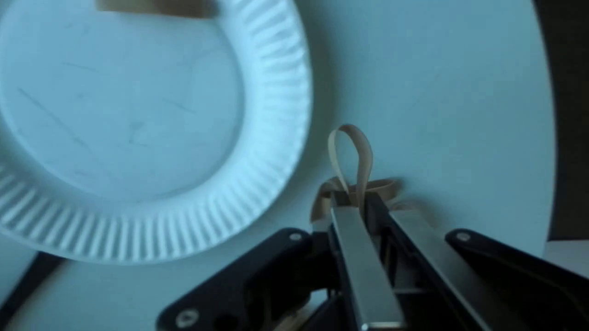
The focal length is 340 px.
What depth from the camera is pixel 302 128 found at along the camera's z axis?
21.7cm

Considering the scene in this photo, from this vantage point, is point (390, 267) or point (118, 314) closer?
point (390, 267)

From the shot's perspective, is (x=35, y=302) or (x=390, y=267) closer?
(x=390, y=267)

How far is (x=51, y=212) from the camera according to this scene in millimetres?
219

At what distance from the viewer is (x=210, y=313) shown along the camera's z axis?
0.266ft

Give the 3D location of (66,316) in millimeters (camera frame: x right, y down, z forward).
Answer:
(-182, 118, 267)

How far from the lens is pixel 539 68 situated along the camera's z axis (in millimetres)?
245

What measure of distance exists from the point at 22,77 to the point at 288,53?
0.507 ft

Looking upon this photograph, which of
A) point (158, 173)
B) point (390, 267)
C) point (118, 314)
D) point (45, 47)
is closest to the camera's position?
point (390, 267)

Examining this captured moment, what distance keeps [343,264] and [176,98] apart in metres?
0.162

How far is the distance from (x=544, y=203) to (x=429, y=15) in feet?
0.661

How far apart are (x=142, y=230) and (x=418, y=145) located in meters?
0.209

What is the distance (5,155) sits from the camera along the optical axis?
0.207m

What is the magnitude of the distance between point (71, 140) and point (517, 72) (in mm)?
307

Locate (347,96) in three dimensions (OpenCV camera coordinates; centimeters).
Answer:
(3.5, -4.9, 23.2)

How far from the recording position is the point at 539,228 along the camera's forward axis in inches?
12.06

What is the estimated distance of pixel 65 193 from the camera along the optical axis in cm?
22.3

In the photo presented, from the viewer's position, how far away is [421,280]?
0.338 feet

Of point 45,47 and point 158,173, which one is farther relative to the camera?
point 158,173

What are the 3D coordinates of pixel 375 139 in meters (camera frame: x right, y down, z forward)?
(0.058, -0.020, 0.248)

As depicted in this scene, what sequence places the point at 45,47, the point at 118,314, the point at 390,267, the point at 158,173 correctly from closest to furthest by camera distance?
1. the point at 390,267
2. the point at 45,47
3. the point at 158,173
4. the point at 118,314

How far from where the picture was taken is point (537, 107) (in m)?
0.257

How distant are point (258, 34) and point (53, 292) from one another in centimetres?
24.6
